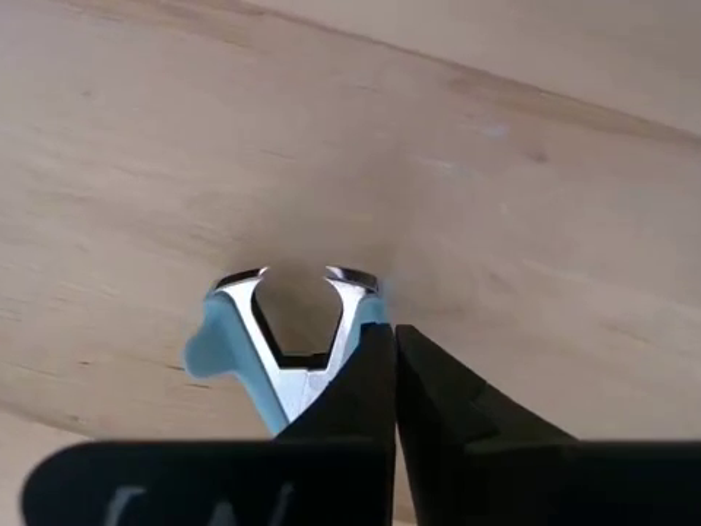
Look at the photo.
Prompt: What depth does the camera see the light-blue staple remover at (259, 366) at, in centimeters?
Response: 13.5 centimeters

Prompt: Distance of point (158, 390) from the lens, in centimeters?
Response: 15.0 centimeters

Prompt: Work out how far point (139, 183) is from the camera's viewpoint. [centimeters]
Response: 14.1 centimeters

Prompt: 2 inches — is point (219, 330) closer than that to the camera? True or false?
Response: false

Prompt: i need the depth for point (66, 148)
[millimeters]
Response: 140 millimeters

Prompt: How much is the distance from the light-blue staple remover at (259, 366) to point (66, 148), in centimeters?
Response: 8.6 centimeters

